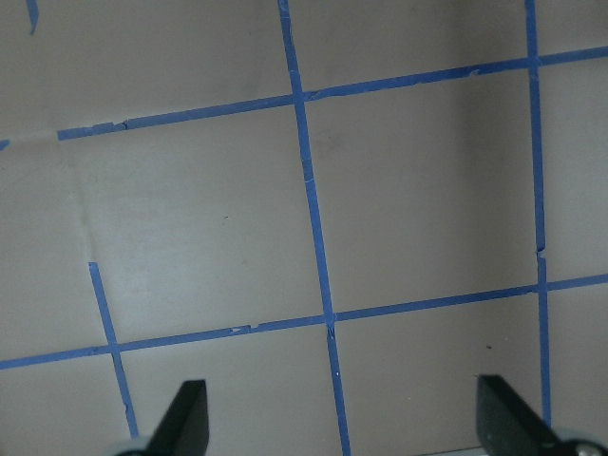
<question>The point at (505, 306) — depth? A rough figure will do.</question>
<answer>about 494 mm</answer>
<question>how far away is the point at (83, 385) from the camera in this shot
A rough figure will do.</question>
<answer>about 510 mm</answer>
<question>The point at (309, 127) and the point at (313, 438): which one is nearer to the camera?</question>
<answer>the point at (309, 127)</answer>
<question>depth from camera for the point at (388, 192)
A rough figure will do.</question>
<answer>about 468 mm</answer>
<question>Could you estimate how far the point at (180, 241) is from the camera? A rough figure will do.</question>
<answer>about 477 mm</answer>
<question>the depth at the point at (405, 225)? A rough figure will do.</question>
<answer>about 475 mm</answer>
